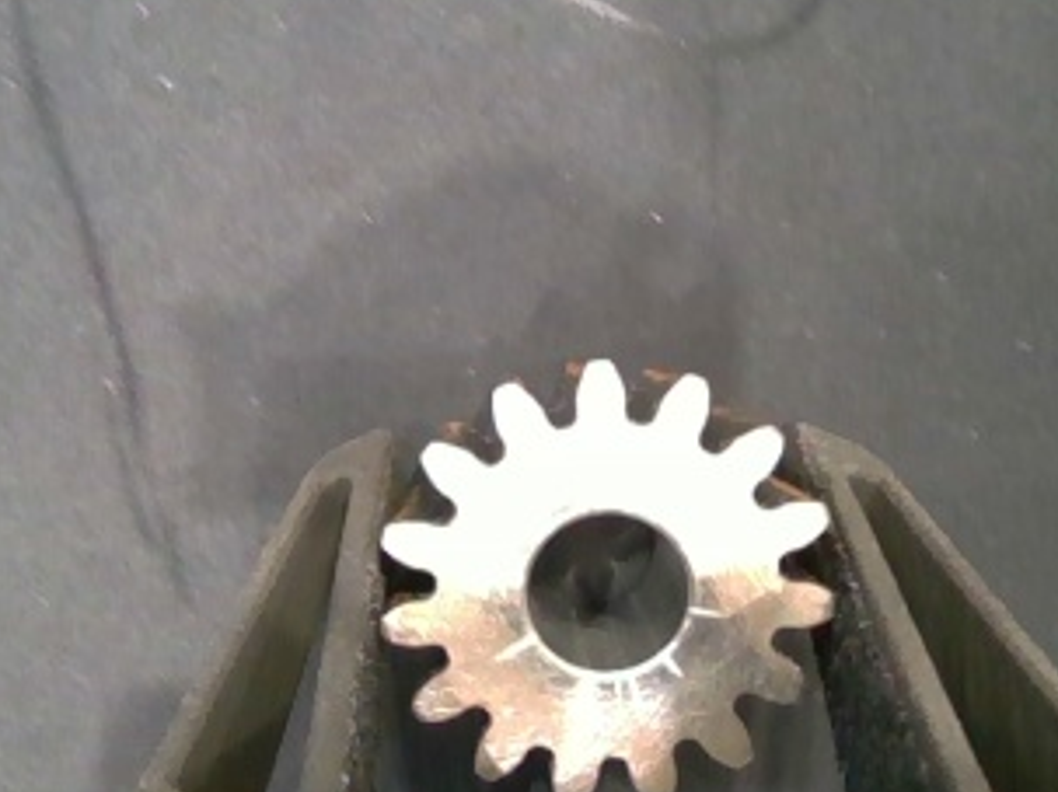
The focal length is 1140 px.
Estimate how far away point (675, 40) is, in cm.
11.8
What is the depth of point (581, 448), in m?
0.103
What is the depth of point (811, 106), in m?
0.119
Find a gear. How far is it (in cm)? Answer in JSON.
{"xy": [612, 605], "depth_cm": 11.8}
